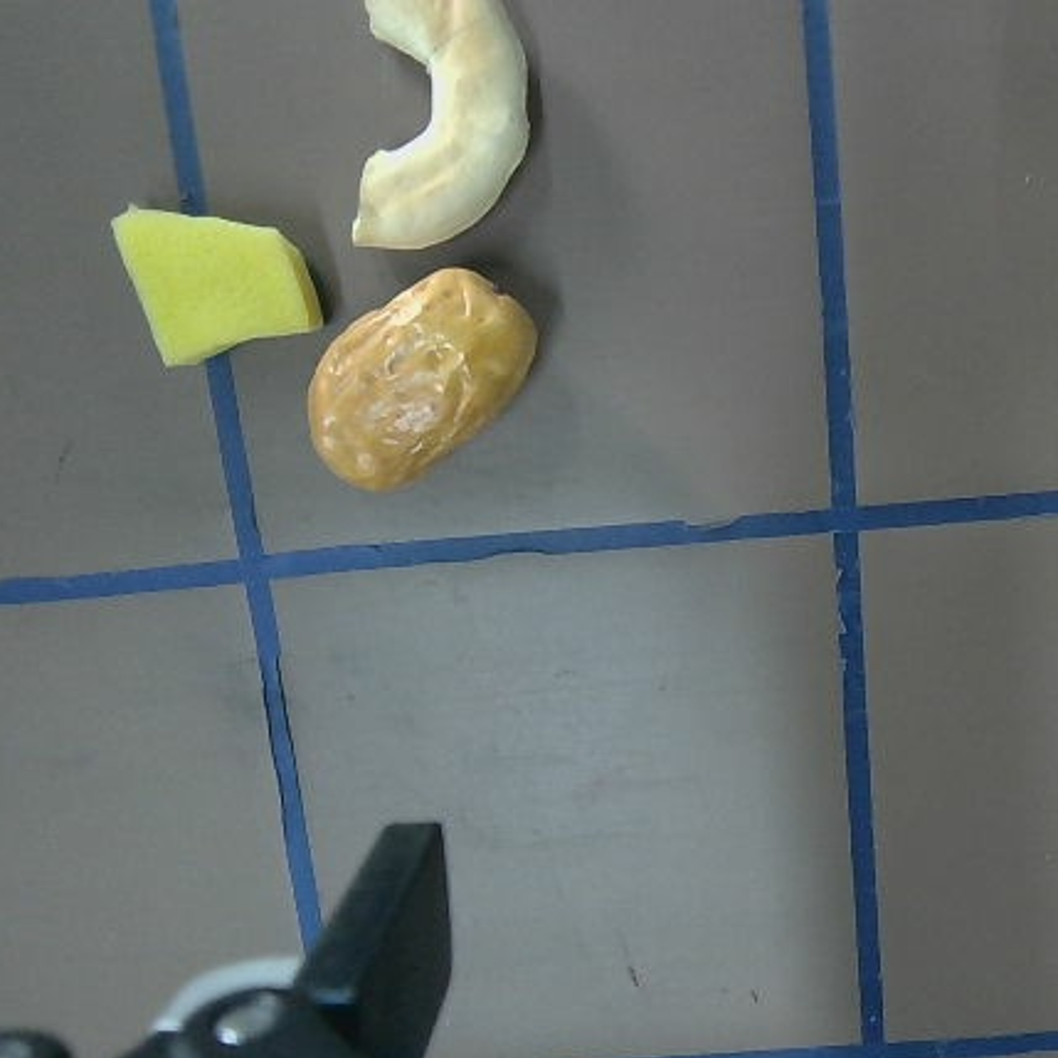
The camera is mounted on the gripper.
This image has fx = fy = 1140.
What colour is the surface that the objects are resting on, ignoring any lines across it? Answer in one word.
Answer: Gray
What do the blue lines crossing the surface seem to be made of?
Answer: They seem to be made of strips of adhesive tape.
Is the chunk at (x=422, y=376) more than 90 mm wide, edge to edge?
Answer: nope
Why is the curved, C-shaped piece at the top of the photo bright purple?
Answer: It isn't purple; the curved piece is a pale cream colour.
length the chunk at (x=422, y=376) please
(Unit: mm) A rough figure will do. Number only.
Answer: 92
